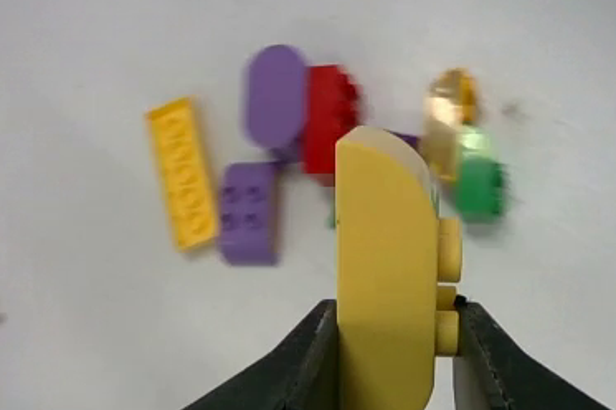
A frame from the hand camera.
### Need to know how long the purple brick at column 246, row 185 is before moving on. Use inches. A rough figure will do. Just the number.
2

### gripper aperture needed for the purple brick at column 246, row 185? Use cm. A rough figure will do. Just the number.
3

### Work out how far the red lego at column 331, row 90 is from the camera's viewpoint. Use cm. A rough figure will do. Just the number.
36

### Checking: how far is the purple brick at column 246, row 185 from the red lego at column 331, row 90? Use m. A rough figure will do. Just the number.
0.07

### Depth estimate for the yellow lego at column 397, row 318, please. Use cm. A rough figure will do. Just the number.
12

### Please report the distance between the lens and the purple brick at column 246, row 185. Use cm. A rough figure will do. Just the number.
38

